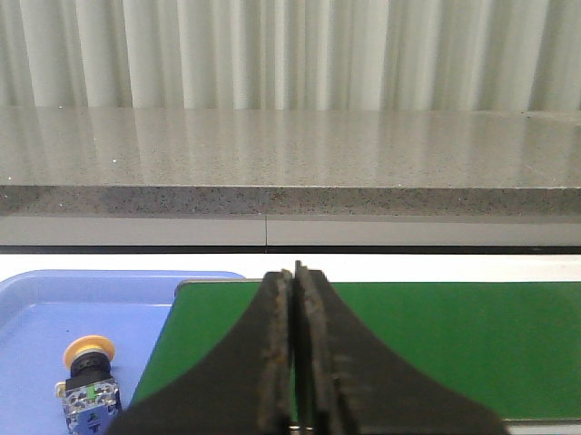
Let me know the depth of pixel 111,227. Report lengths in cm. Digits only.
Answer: 59.1
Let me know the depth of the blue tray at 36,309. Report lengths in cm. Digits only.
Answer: 47.0
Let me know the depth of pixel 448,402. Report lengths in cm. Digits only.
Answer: 6.1
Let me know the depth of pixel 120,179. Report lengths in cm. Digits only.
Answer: 58.1
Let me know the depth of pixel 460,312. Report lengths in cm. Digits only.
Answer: 35.5
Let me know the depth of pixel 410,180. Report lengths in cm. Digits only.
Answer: 58.7
